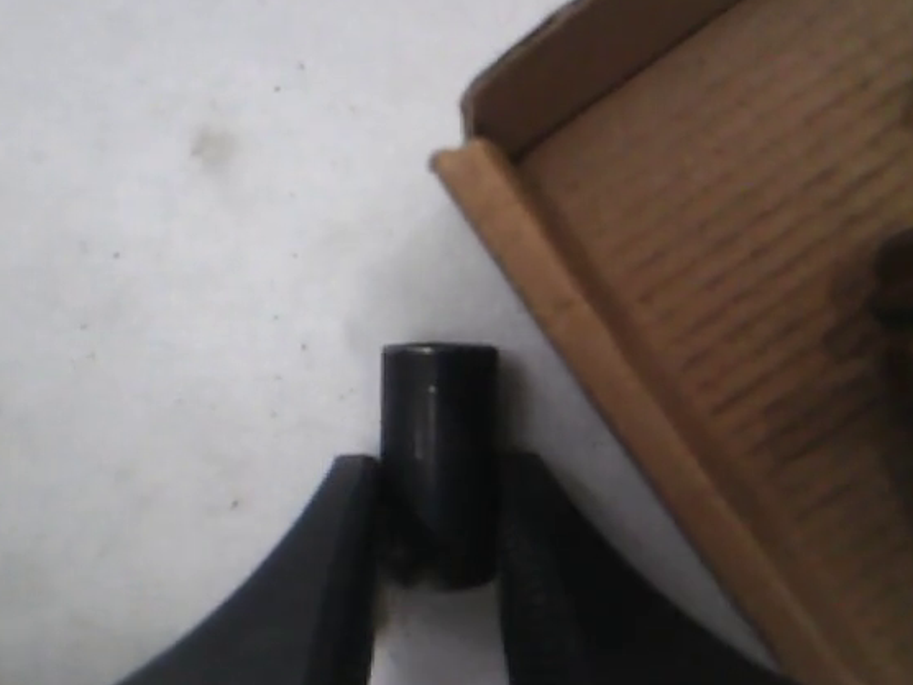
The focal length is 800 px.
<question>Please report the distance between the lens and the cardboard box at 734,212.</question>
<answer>~12.4 centimetres</answer>
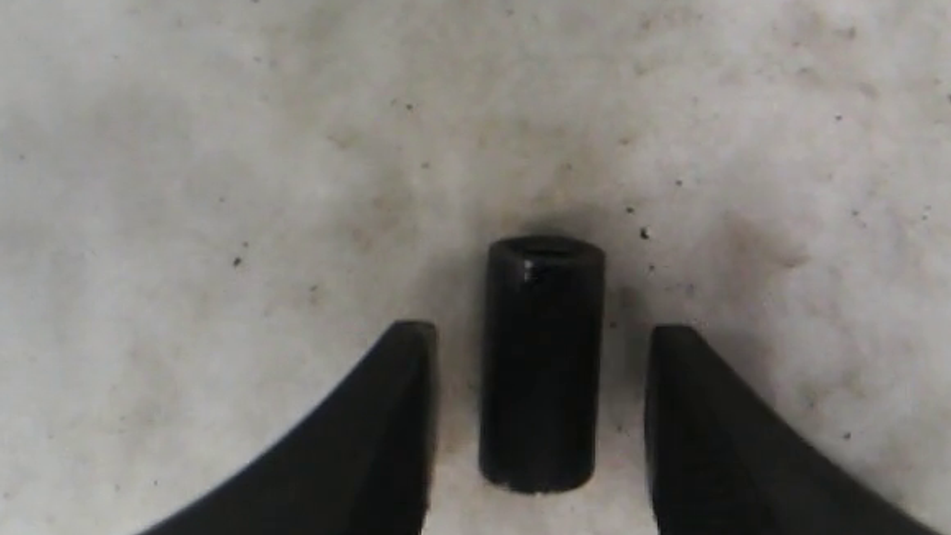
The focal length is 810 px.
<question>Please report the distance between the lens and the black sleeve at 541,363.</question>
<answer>~12.0 centimetres</answer>
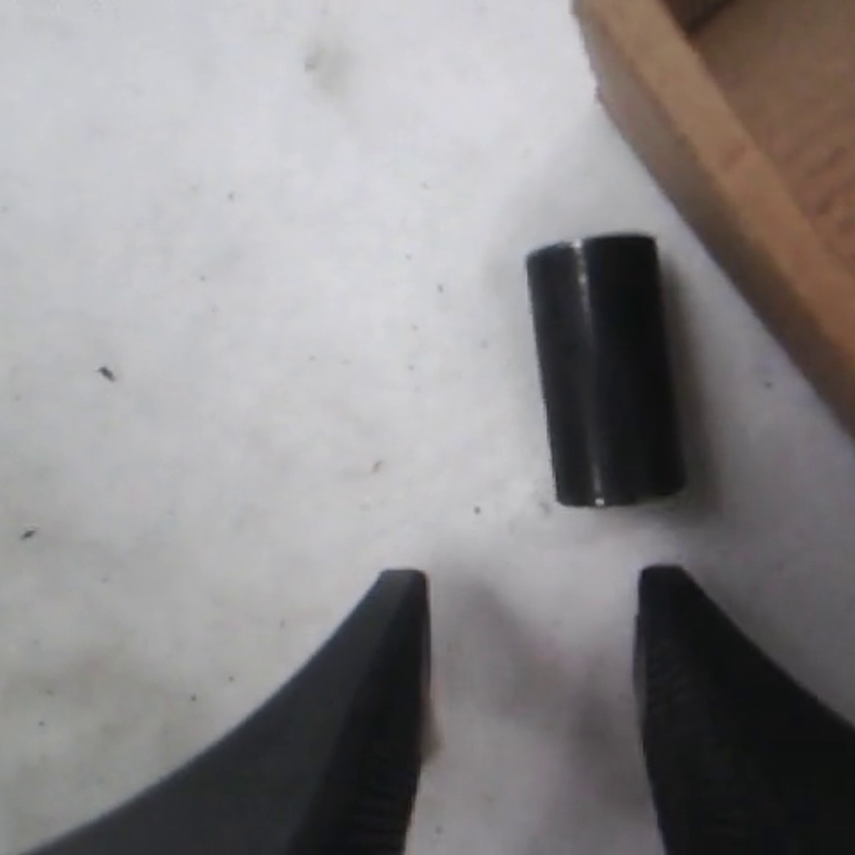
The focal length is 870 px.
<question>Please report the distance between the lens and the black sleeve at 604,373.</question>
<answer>~11.0 centimetres</answer>
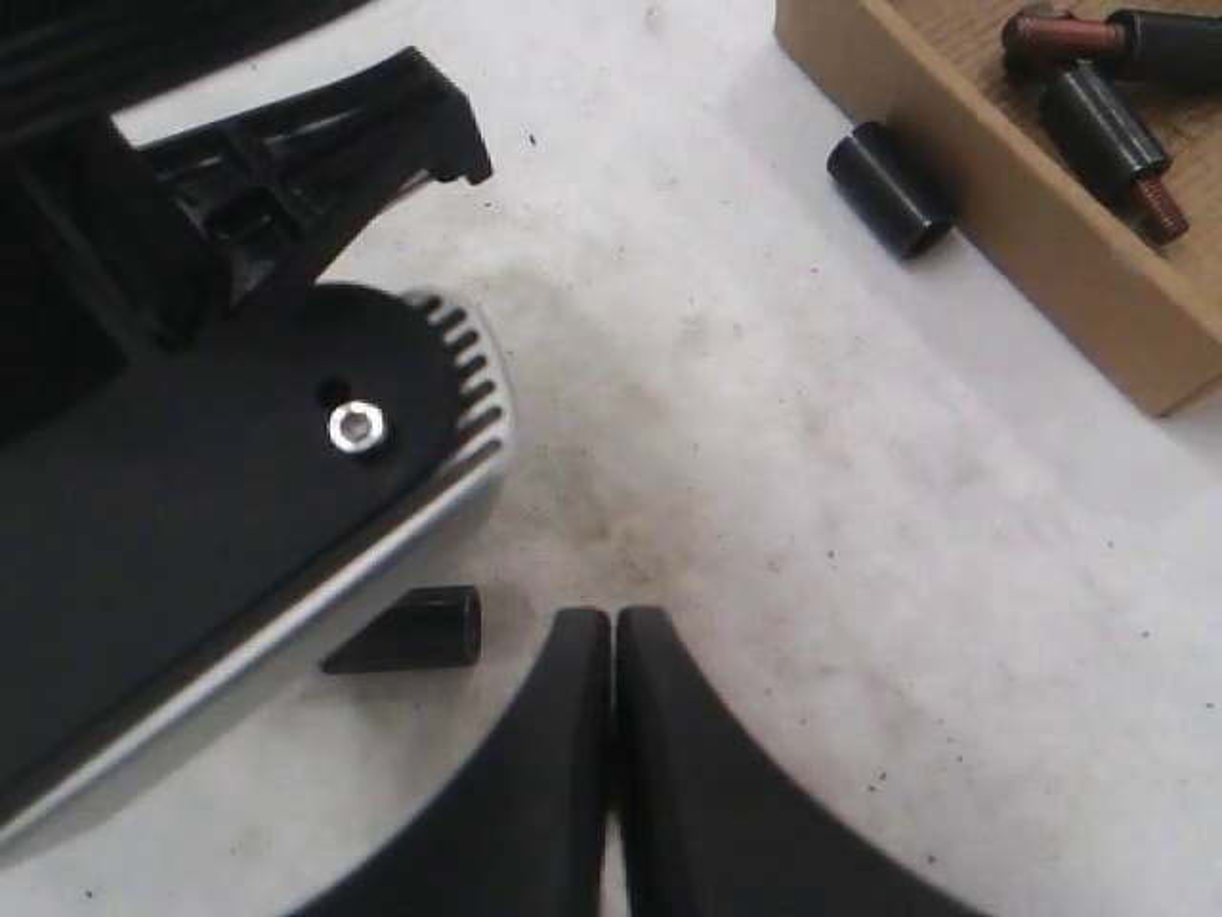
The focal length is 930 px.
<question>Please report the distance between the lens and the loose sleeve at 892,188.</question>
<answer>~24.1 centimetres</answer>
